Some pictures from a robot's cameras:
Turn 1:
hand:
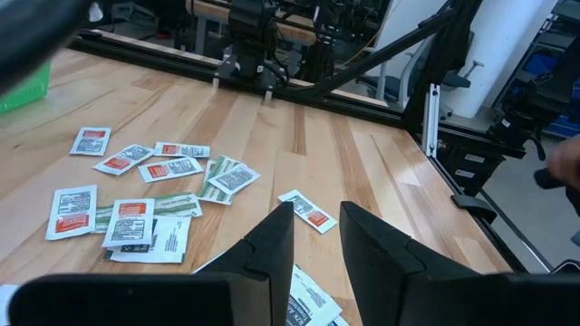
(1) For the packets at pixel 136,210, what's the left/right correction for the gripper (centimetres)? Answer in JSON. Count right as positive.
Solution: {"right_cm": -15.0}
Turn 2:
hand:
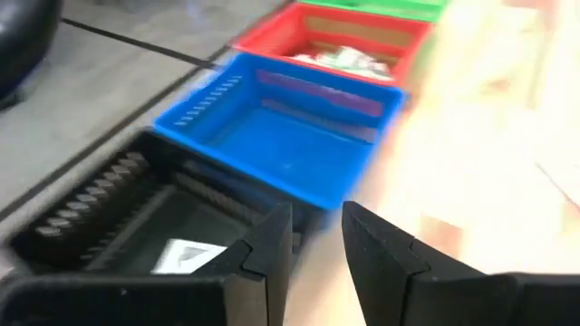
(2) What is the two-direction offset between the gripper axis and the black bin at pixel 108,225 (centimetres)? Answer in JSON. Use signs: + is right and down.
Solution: {"right_cm": -14.3, "down_cm": 5.7}
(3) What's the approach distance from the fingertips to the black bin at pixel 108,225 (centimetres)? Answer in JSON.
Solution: {"answer_cm": 8.5}
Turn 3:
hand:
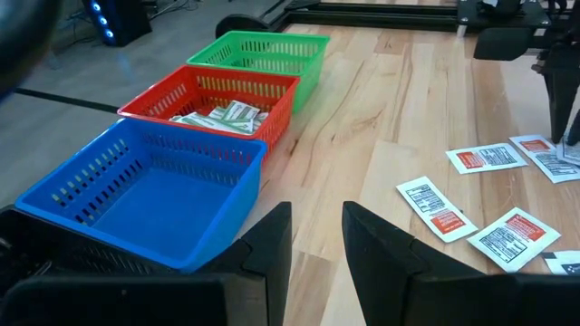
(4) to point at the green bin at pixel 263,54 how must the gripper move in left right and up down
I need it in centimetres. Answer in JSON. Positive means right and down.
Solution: {"right_cm": -5.3, "down_cm": -6.2}
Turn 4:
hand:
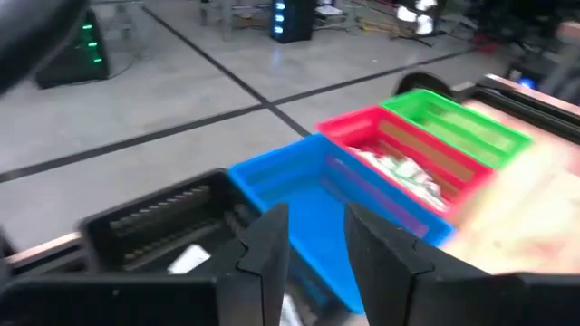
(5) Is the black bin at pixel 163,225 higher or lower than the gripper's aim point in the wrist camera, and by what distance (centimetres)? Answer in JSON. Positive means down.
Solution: {"down_cm": 7.5}
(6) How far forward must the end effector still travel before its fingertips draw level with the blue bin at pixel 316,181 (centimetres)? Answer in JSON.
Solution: {"answer_cm": 19.7}
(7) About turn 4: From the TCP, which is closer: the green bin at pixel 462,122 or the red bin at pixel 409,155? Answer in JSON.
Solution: {"answer": "red bin"}
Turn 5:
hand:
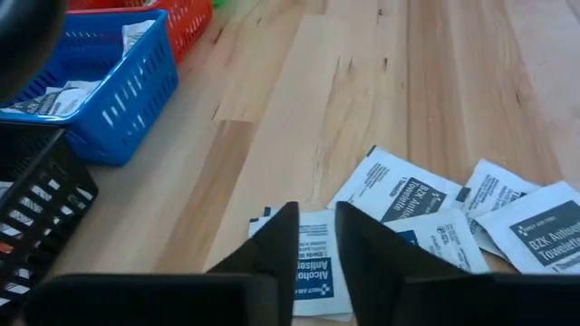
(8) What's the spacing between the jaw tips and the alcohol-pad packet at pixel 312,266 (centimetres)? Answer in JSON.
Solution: {"answer_cm": 4.4}
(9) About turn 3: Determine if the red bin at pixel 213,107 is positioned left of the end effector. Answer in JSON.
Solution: {"answer": true}
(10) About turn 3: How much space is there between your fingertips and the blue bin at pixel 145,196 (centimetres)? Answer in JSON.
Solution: {"answer_cm": 22.0}
